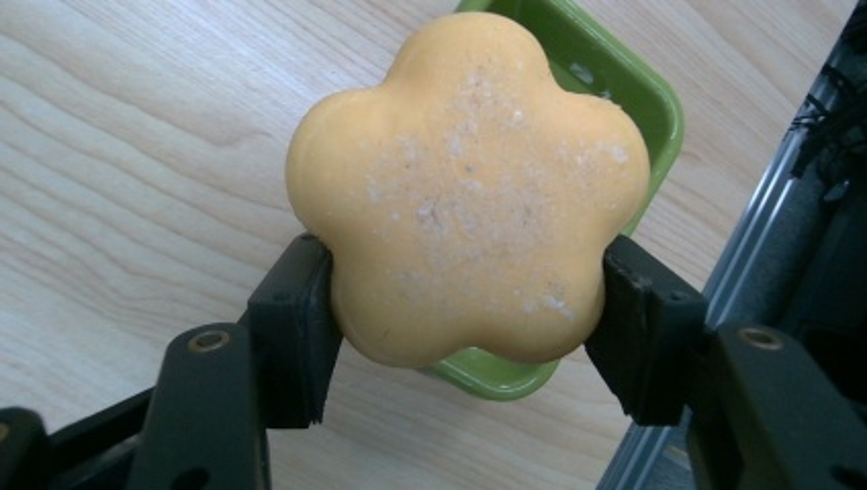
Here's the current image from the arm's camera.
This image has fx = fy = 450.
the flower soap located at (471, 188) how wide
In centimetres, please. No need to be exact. 6 centimetres
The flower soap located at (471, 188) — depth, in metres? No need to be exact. 0.07 metres
